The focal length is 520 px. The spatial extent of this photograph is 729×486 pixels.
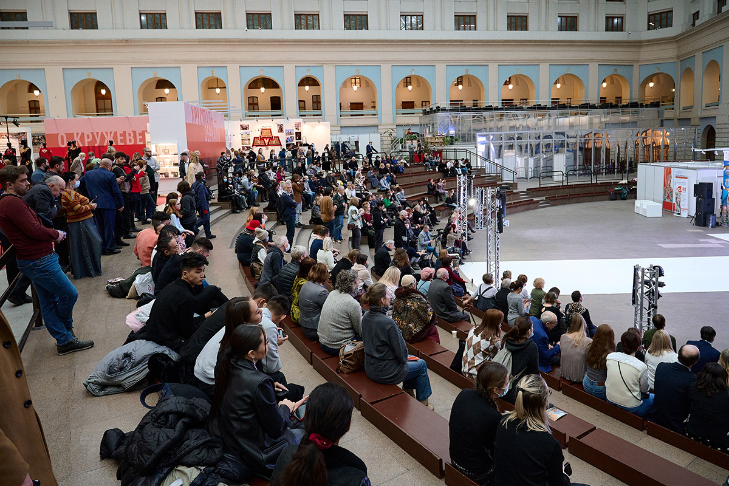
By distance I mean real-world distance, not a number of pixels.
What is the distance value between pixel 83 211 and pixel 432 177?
1840 centimetres

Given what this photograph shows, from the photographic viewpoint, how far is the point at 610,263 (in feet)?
42.7

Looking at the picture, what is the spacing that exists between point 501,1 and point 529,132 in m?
15.8

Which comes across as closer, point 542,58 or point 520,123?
point 520,123

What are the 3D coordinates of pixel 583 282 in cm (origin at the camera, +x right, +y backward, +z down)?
(486, -1143, 87)

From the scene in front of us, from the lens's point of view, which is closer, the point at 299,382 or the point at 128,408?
the point at 128,408

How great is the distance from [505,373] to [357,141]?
3128 cm

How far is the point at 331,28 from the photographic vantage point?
119 ft

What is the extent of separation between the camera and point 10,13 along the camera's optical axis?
105ft

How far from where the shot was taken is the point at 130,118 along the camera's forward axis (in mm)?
17953

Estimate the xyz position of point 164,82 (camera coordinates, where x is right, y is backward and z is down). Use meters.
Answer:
(-15.15, -38.97, -12.11)

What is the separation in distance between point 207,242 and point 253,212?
125 inches

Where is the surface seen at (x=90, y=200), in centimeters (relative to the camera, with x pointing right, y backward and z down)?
(-432, -811, -67)

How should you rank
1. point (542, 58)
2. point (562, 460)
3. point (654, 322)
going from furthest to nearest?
1. point (542, 58)
2. point (654, 322)
3. point (562, 460)

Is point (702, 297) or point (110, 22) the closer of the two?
point (702, 297)

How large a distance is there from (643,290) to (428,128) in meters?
26.6

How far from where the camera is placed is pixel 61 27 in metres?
32.6

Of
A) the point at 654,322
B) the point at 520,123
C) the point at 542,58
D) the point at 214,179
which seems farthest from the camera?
the point at 542,58

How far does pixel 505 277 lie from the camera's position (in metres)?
8.66

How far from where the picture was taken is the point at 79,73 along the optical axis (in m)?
33.2

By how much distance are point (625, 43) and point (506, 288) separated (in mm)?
39565

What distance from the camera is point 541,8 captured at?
3869 cm

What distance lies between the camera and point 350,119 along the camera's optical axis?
124 feet
